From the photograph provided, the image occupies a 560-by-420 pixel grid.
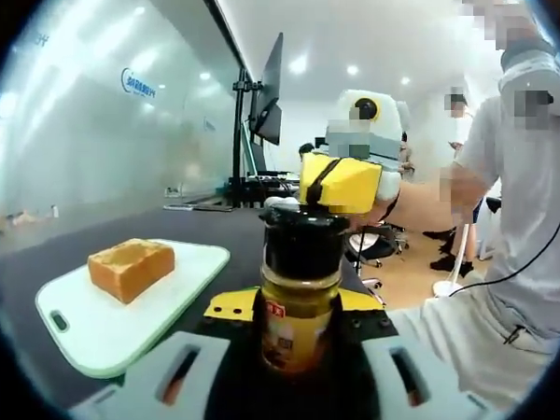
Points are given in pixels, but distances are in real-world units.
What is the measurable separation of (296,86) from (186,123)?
86.35 inches

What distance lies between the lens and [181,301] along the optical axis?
0.160m

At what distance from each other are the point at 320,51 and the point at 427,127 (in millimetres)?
1983

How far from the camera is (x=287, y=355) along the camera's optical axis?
8.2 cm

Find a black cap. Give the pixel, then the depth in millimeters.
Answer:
(304, 237), 74 millimeters

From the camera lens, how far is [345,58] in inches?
67.34

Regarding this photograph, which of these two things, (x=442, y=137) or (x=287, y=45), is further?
(x=442, y=137)

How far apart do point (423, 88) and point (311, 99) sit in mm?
1873

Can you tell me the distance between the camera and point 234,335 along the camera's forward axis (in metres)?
0.066

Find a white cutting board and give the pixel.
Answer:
[98,328]

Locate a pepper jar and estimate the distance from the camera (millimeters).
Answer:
[298, 304], 77 millimeters

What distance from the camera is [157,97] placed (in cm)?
69.8

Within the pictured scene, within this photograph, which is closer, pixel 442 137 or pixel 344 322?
pixel 344 322

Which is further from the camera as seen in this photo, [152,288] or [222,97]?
[222,97]

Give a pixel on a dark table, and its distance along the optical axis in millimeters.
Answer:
(210, 230), 453 millimeters

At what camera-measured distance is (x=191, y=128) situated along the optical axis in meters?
1.101

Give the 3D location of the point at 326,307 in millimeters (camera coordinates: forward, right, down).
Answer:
(82, 21, 46)

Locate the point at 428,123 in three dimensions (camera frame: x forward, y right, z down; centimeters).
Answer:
(217.3, 227.2, -133.2)

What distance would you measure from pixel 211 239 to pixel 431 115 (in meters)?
3.305

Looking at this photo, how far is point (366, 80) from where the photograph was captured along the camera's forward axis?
2.116 metres

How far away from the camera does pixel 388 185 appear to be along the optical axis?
128 millimetres

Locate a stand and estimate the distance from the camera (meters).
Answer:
(237, 132), 0.909 meters
